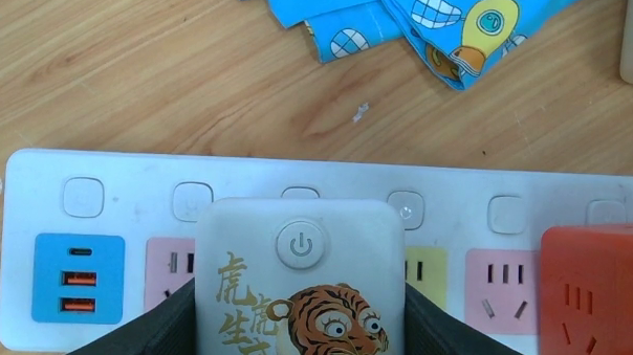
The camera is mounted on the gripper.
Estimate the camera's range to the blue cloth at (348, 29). Approx. 20.3 centimeters
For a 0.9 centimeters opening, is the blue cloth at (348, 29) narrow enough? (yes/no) No
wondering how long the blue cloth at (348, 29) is Approx. 3.7 centimeters
